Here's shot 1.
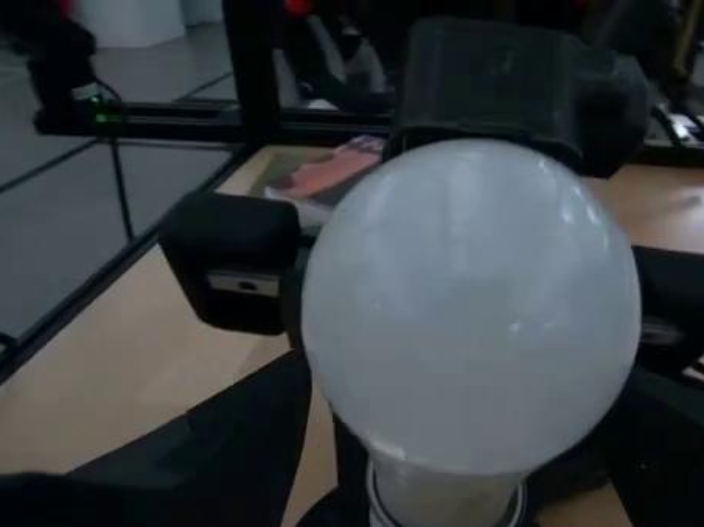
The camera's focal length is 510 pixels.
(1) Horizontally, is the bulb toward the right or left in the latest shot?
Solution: Right.
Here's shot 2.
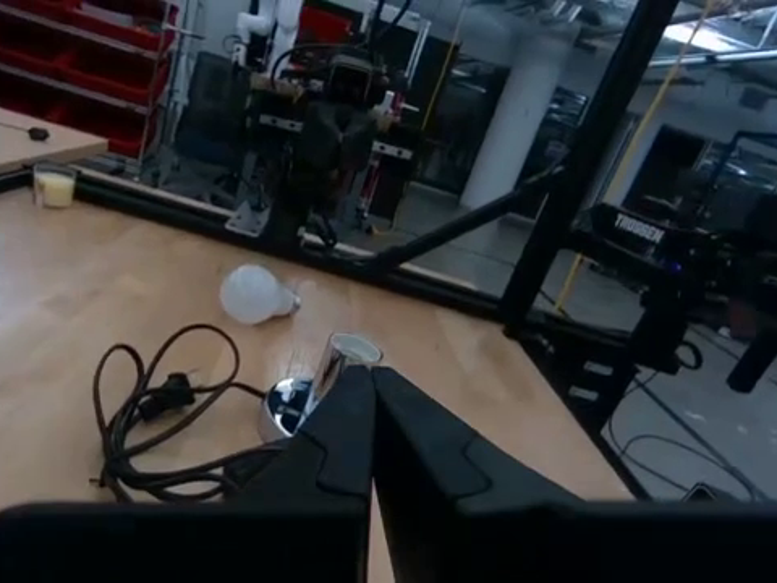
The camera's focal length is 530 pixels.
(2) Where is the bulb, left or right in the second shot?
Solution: Left.
